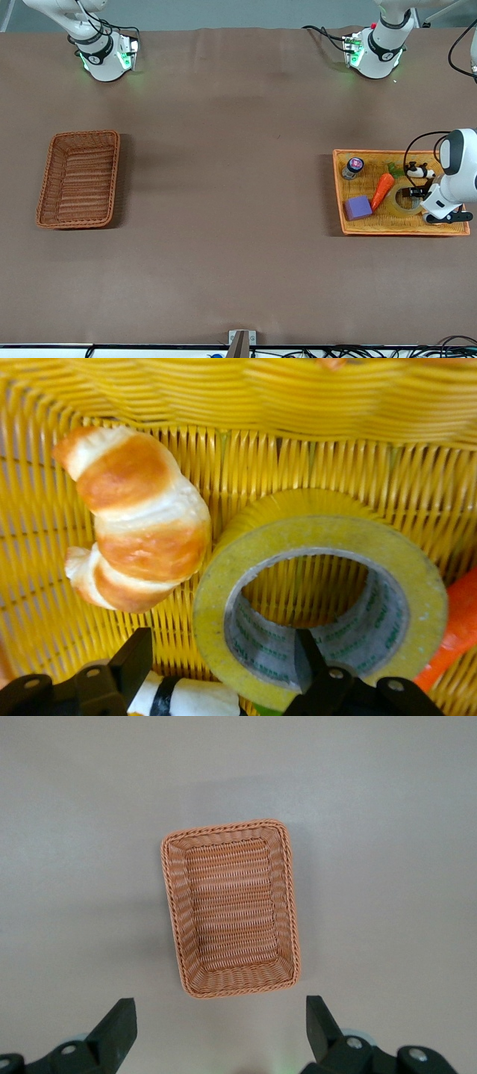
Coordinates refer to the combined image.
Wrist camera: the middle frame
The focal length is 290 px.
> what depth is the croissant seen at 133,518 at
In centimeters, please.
12.3 centimeters.
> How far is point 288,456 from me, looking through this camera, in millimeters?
154 millimeters.
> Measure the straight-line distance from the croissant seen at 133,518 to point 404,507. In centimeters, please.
13.9 centimeters.
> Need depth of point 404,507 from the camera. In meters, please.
0.156 meters.
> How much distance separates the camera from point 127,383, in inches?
4.6 inches.
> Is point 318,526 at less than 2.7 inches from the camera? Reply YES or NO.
NO.
